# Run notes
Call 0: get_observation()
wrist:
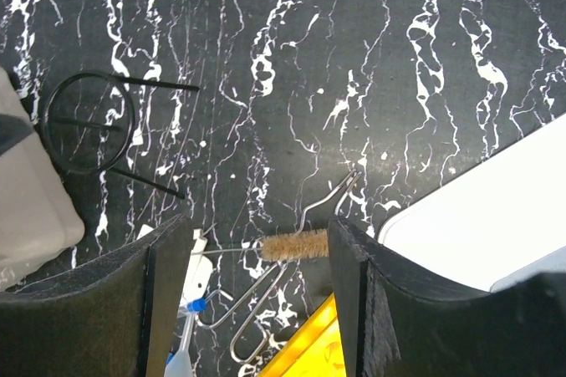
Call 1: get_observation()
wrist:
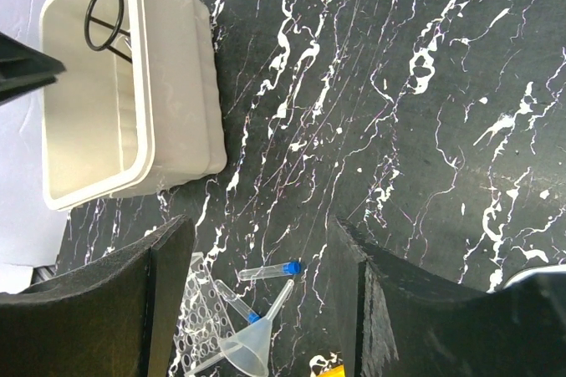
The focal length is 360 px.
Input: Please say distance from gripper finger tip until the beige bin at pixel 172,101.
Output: Roughly 278 millimetres.
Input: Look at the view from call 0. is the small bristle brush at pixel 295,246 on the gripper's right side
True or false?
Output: true
